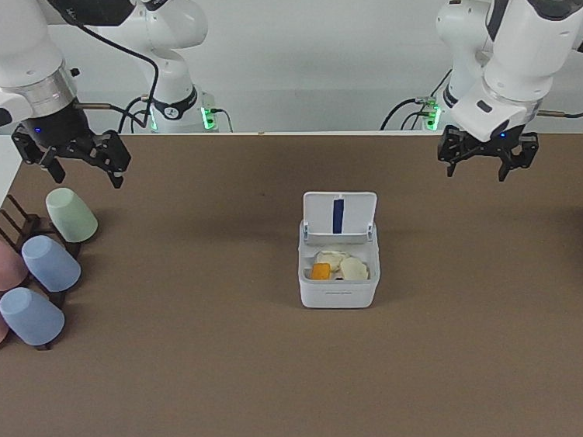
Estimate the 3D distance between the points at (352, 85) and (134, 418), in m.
1.477
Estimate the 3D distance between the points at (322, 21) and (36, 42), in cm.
129.5
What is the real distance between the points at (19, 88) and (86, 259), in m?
0.543
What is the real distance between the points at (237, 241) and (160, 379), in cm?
32.2
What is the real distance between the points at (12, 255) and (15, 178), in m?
0.312
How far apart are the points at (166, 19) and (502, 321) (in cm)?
97.4
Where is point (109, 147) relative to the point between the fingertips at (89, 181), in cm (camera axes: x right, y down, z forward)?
6.9, -3.8, -8.3
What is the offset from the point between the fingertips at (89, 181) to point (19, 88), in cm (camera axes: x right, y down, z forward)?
1.9, -8.7, -19.8
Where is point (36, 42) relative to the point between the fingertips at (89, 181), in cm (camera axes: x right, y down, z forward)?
5.0, -13.2, -21.7
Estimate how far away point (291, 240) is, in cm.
104.9
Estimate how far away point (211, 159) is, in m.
1.192
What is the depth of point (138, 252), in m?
1.021
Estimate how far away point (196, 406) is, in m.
0.840
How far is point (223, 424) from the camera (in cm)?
82.3
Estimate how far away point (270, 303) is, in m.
0.960
